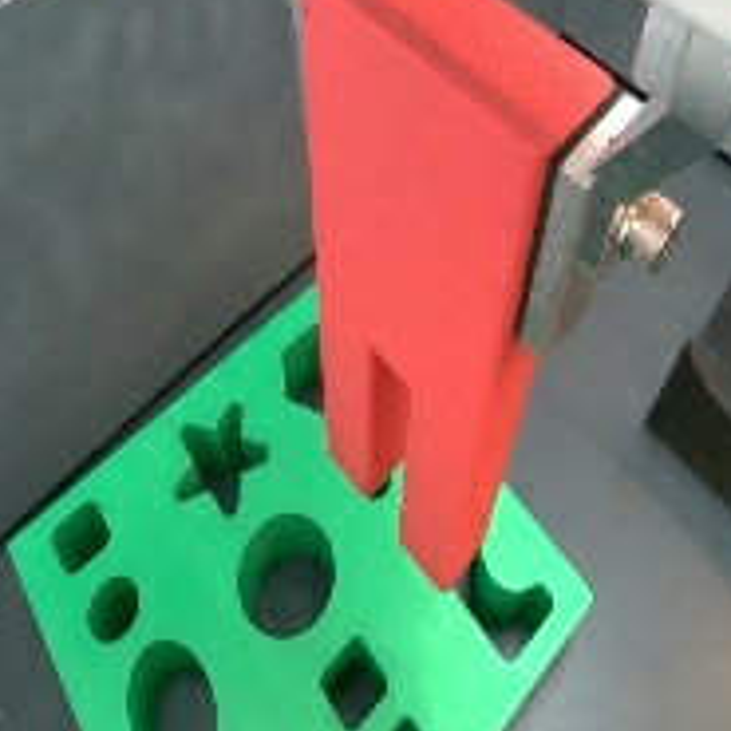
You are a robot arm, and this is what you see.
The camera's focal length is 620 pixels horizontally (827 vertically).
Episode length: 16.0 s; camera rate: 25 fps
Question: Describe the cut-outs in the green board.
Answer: The board has holes of various shapes, including a star, ovals and a diamond.

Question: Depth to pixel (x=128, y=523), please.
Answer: 35.5 centimeters

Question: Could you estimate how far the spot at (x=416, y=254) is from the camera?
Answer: 14.3 centimeters

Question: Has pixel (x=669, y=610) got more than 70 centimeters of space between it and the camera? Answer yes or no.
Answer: no

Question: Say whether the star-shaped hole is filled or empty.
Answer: The star-shaped hole is empty.

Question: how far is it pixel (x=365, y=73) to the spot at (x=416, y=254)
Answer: 3.3 centimeters

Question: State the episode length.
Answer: The episode length is 16.0 s.

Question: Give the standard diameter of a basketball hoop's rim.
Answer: 18 inches (about 46 cm)

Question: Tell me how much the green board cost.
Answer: I can't tell the green board's price from the photo.

